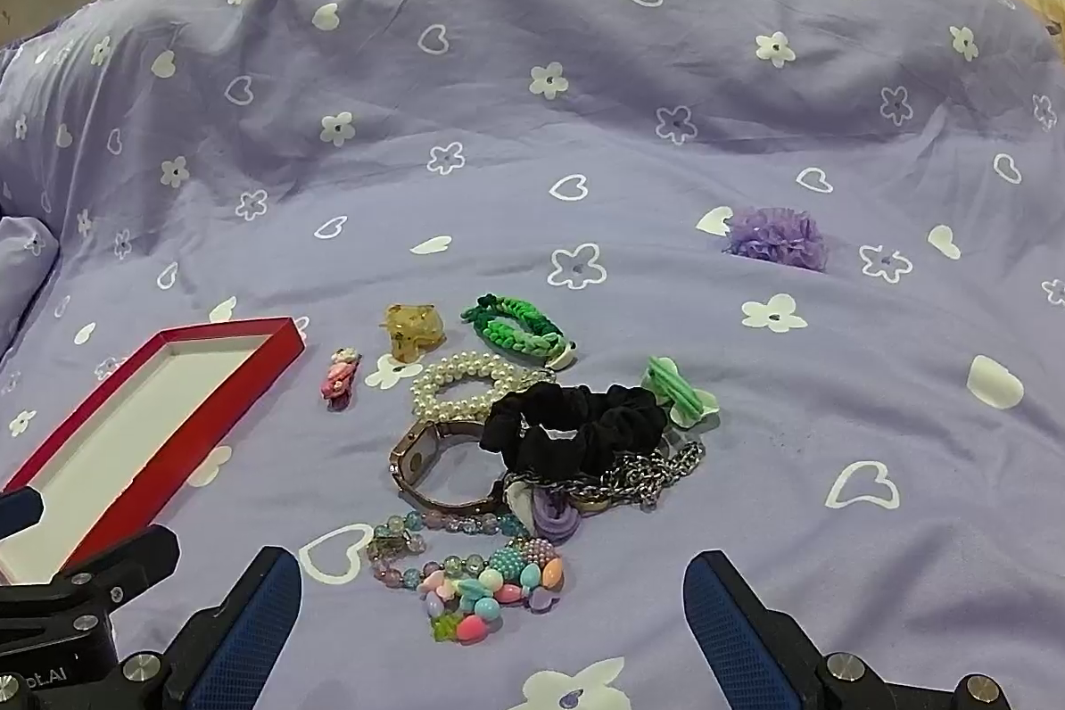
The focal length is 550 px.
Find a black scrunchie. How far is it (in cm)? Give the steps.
Pixel: (612, 422)
Edge pixels: (483, 428), (659, 437)
Apparent size = √((659 − 483)² + (437 − 428)²) = 176 px
Actual size ≈ 8.2 cm
Depth = focal length × actual size / apparent size = 550 × 8.2 / 176 = 25.6 cm
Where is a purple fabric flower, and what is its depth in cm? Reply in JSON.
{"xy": [786, 236], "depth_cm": 33.2}
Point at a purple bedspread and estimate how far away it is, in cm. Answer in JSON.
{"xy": [945, 470], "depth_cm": 19.6}
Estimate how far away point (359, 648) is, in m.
0.204
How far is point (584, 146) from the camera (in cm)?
51.1
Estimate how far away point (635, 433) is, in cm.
24.5
